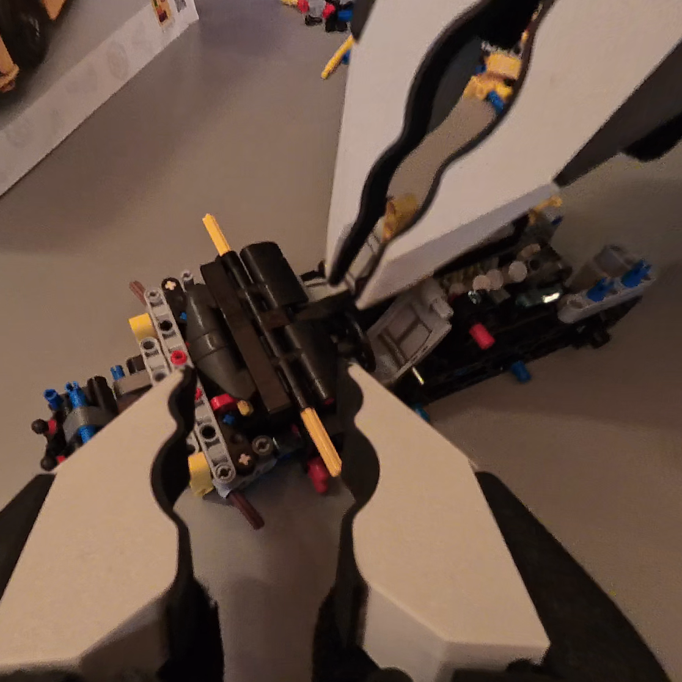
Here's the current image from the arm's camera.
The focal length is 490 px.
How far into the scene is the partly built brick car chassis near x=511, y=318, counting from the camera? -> 202 millimeters
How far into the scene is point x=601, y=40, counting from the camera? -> 121 millimeters
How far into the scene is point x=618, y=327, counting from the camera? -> 239 millimeters
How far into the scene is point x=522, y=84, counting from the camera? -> 128 millimeters
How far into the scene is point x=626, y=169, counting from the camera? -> 310 millimeters
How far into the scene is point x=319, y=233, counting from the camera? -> 264 millimeters
